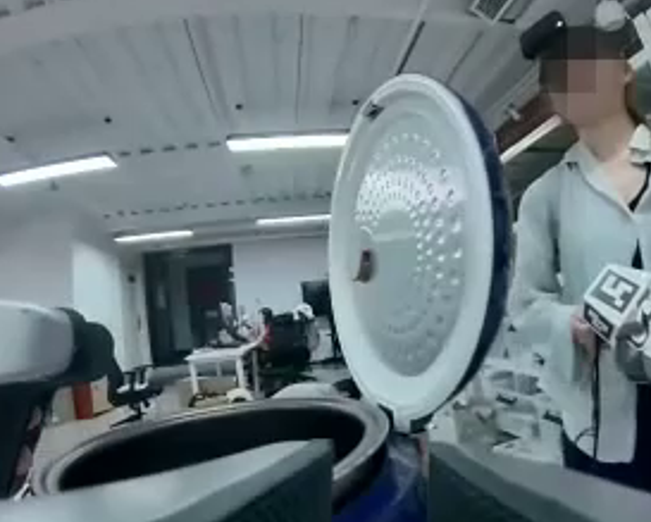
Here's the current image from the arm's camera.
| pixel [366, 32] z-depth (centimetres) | 216.9 |
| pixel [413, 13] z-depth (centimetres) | 176.5 |
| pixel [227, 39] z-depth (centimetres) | 214.4 |
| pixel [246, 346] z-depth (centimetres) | 408.8 |
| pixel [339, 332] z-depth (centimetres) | 37.8 |
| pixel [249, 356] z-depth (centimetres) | 445.4 |
